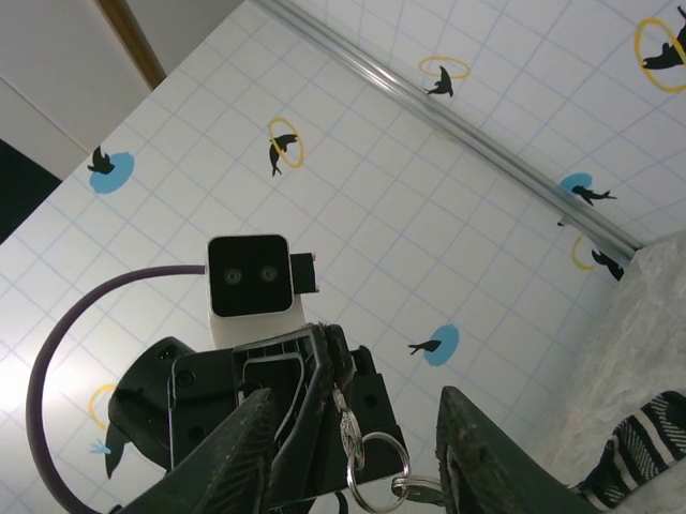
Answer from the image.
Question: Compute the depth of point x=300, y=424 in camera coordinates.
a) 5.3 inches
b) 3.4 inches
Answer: a)

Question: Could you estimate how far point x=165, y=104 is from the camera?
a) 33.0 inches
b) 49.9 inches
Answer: a)

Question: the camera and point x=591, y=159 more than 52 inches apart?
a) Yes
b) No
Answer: b)

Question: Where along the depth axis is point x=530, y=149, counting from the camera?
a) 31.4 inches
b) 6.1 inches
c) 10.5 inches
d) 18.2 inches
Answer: a)

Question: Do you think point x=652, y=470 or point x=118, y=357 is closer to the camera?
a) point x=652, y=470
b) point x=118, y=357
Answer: a)

